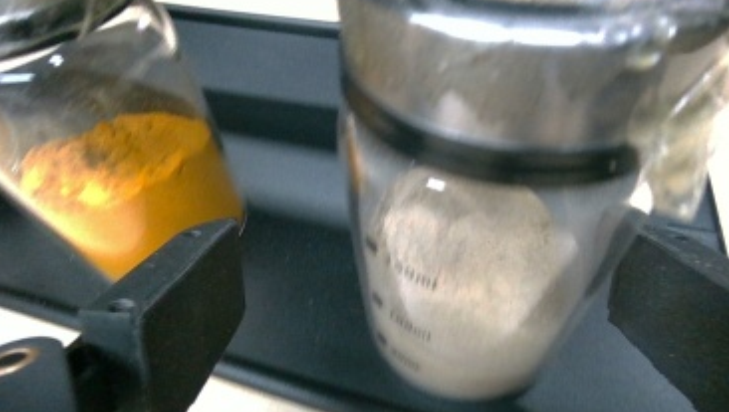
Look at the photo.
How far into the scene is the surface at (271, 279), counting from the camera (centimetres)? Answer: About 15.1cm from the camera.
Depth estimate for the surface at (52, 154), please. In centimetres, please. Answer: 10.9cm from the camera.
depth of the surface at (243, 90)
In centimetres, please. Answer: I'd estimate 22.7cm.
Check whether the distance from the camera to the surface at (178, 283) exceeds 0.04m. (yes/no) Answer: yes
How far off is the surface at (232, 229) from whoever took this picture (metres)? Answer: 0.093m.
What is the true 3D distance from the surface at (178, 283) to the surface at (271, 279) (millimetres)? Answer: Approximately 80mm.
